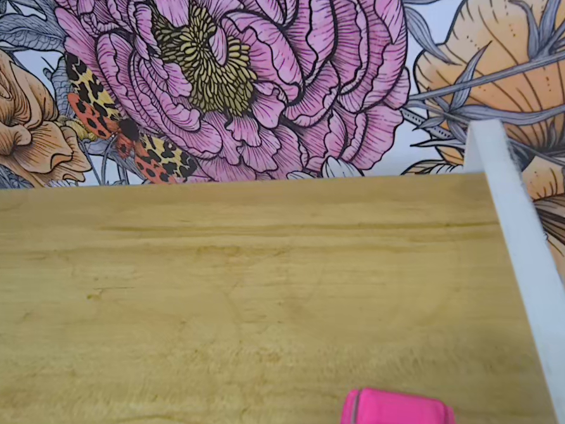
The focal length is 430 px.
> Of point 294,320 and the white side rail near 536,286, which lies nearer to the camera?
Going with the white side rail near 536,286.
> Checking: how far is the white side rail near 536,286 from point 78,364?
It comes to 14.8cm.
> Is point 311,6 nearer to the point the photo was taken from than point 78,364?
No.
